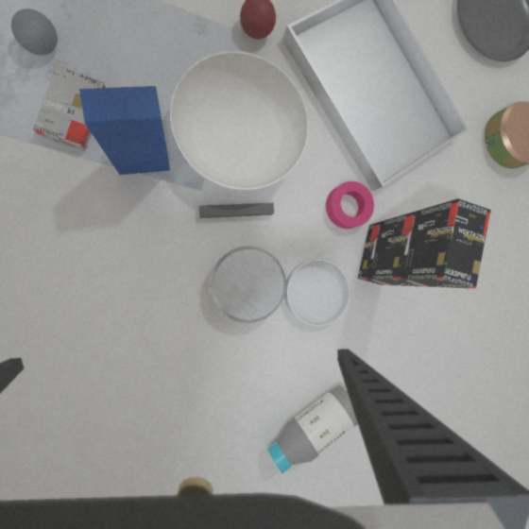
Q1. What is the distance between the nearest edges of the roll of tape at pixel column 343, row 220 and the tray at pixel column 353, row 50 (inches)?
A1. 0.6 inches.

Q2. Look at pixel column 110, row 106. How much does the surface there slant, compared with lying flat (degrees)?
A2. 0 degrees.

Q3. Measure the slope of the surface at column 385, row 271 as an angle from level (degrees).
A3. 90 degrees.

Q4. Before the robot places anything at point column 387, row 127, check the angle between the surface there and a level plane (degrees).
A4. 0 degrees.

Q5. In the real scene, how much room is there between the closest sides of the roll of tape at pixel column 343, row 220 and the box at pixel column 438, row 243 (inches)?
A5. 0.4 inches.

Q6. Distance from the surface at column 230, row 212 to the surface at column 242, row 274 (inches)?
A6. 3.0 inches.

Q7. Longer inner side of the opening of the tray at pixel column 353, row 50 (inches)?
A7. 8.5 inches.

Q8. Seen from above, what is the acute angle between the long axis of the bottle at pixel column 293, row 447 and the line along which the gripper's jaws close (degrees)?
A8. 31 degrees.

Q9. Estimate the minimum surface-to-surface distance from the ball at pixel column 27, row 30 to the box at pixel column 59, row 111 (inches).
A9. 0.6 inches.

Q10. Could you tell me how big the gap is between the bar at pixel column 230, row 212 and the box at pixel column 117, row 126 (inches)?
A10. 2.1 inches.

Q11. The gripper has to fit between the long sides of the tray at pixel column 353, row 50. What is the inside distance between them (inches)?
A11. 5.7 inches.

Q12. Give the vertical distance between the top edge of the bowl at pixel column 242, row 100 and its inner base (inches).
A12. 1.5 inches.

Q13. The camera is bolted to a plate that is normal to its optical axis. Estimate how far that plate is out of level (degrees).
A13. 12 degrees.

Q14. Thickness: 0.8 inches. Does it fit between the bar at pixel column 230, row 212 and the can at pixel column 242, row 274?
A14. Yes.

